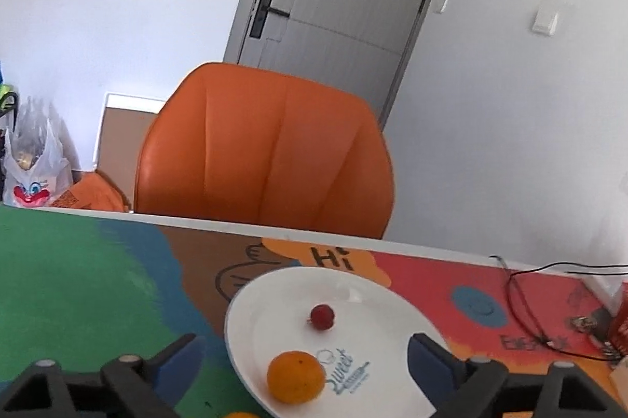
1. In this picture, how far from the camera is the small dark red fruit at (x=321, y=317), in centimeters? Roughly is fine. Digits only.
35
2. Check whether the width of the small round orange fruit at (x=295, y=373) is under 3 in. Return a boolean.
true
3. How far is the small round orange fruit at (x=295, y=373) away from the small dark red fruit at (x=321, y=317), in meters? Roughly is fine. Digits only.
0.09
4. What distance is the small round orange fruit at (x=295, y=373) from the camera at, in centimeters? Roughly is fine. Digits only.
26
